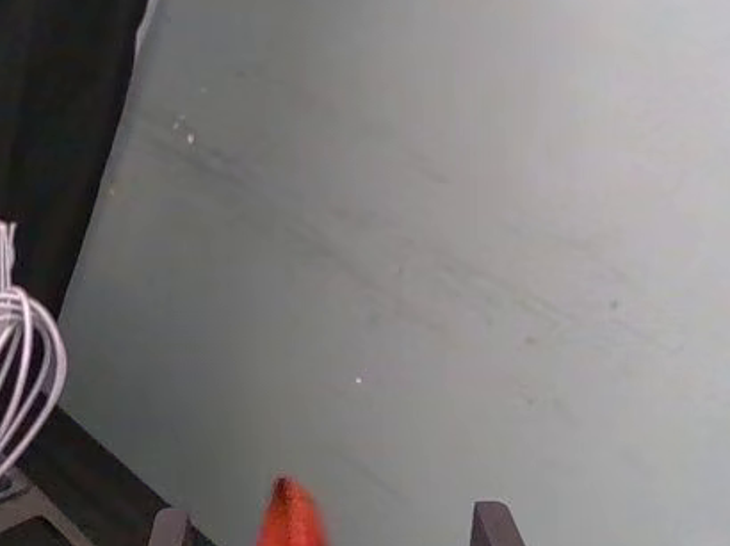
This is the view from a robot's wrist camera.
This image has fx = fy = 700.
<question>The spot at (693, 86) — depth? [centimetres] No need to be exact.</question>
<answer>Depth: 62 cm.</answer>
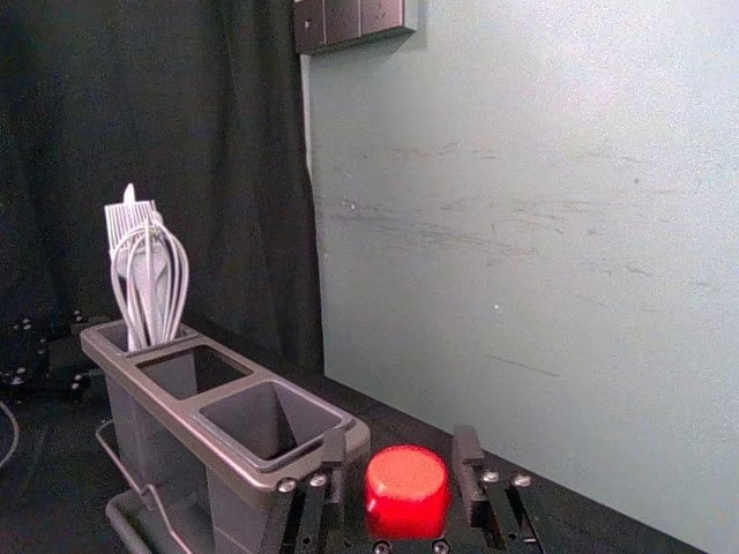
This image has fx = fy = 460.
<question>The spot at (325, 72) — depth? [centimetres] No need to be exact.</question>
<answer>Depth: 88 cm.</answer>
